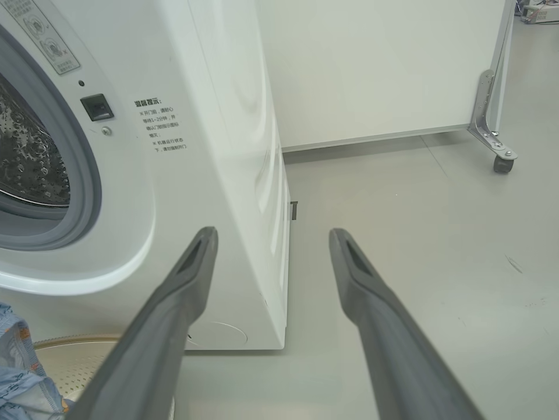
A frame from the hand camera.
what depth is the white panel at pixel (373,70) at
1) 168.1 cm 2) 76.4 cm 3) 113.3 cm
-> 2) 76.4 cm
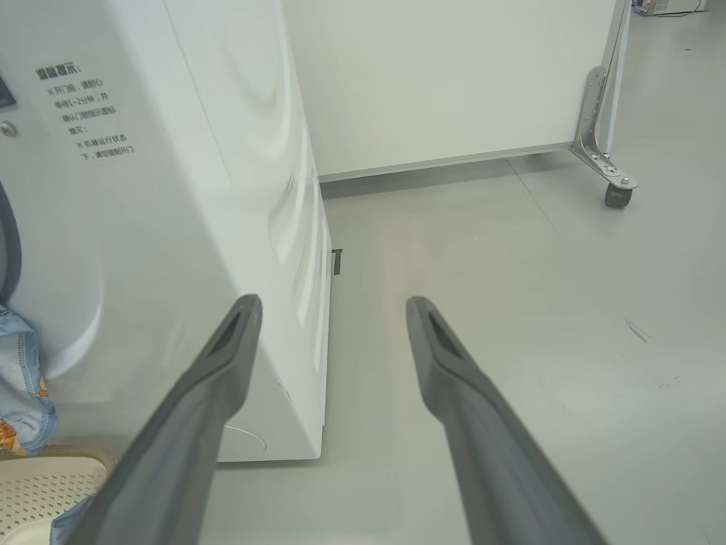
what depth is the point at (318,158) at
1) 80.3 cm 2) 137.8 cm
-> 1) 80.3 cm
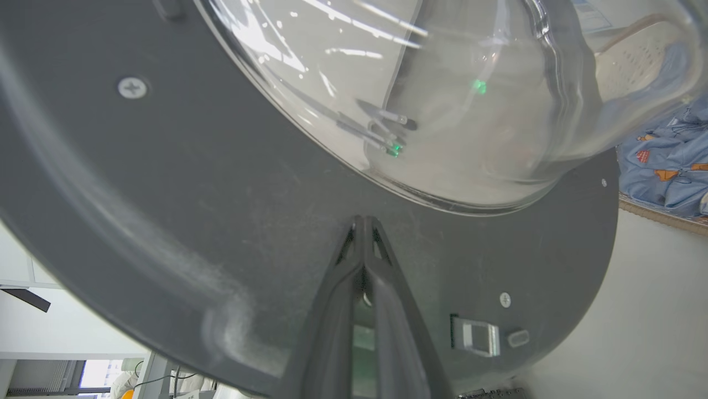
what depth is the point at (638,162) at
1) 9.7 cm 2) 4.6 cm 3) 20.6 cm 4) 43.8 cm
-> 4) 43.8 cm
